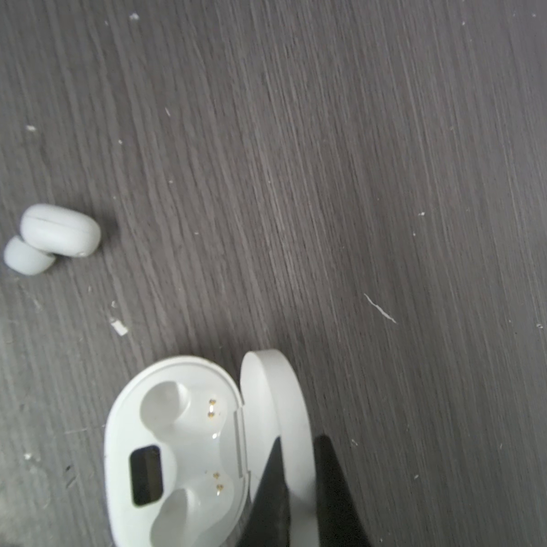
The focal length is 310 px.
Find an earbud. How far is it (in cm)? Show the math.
Pixel: (56, 230)
Endpoints: (37, 273), (70, 210)
Span in the image = sqrt((70 - 37)^2 + (273 - 210)^2) = 71 px
Real span ≈ 2.3 cm
Depth = focal length * real span / span in the image = 310 * 2.3 / 71 = 10.0 cm
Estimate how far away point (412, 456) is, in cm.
16.1
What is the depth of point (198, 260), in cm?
12.8
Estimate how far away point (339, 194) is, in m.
0.154
